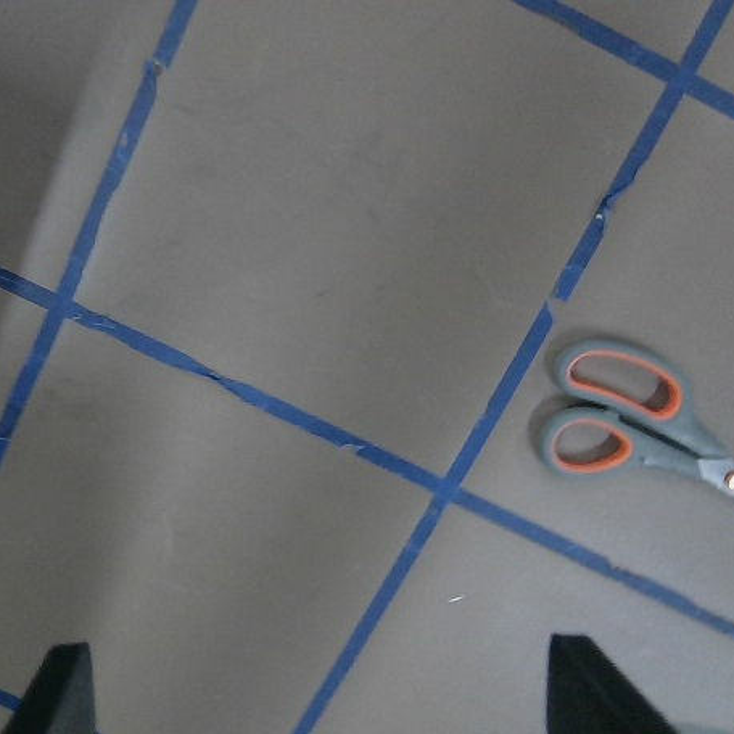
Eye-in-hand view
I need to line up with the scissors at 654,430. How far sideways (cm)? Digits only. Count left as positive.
-20.1
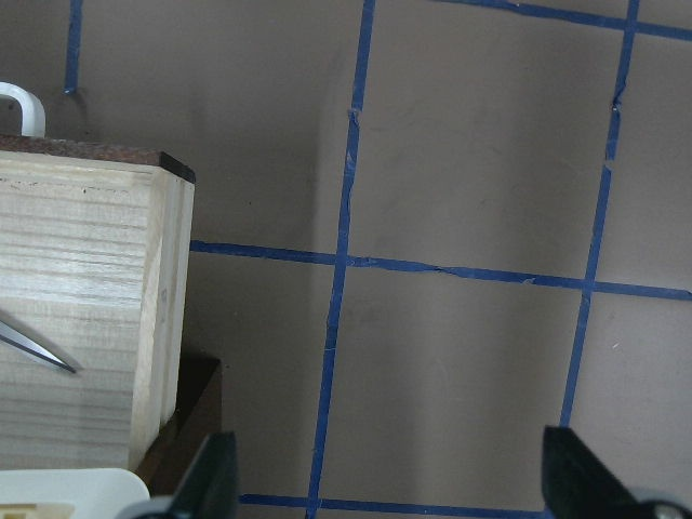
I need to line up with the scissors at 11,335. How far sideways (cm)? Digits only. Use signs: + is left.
23.3
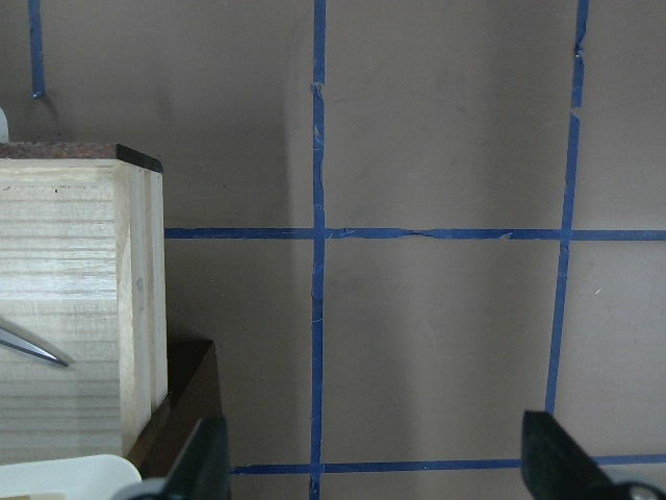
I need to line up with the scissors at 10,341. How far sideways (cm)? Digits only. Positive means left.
23.4
